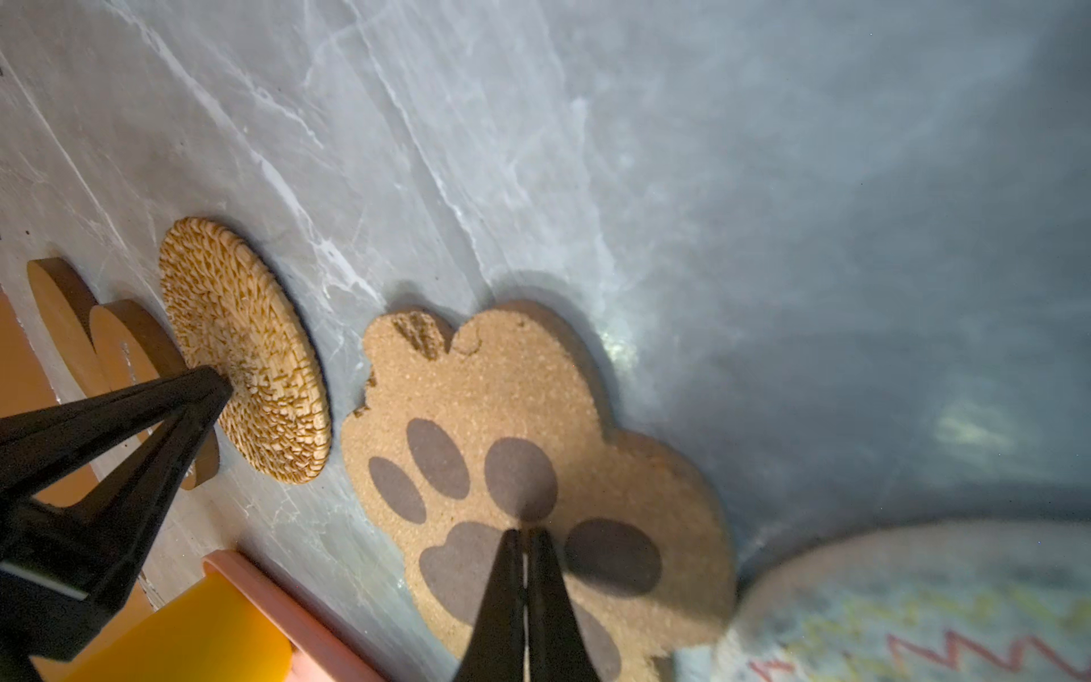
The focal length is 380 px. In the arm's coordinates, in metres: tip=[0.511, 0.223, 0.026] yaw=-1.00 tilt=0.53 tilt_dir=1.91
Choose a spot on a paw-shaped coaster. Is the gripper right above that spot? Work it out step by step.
Paw-shaped coaster: pixel (483, 444)
Where the gripper would land: (545, 521)
Error right in the picture ≈ -0.013 m
Error up in the picture ≈ 0.024 m
Picture right, in the arm's axes = (cos(yaw), sin(yaw)) = (cos(-1.00), sin(-1.00)) = (0.540, -0.841)
Picture up, in the arm's axes = (-sin(yaw), cos(yaw)) = (0.841, 0.540)
Move = error right × picture right + error up × picture up = -0.013 × (0.540, -0.841) + 0.024 × (0.841, 0.540) = (0.013, 0.024) m
Target = tip + move = (0.511, 0.223) + (0.013, 0.024) = (0.524, 0.247) m
Distance to move = √(0.013² + 0.024²) = 0.027 m
Lined up (within 0.02 m)? 0.027 ≥ 0.02, so no
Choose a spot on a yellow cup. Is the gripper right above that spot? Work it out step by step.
Yellow cup: pixel (206, 637)
Where the gripper would land: (545, 521)
Error right in the picture ≈ -0.190 m
Error up in the picture ≈ -0.141 m
Picture right, in the arm's axes = (cos(yaw), sin(yaw)) = (cos(-1.00), sin(-1.00)) = (0.540, -0.841)
Picture up, in the arm's axes = (-sin(yaw), cos(yaw)) = (0.841, 0.540)
Move = error right × picture right + error up × picture up = -0.190 × (0.540, -0.841) + (-0.141) × (0.841, 0.540) = (-0.221, 0.084) m
Target = tip + move = (0.511, 0.223) + (-0.221, 0.084) = (0.290, 0.307) m
Distance to move = √((-0.221)² + 0.084²) = 0.236 m
Lined up (within 0.02 m)? 0.236 ≥ 0.02, so no
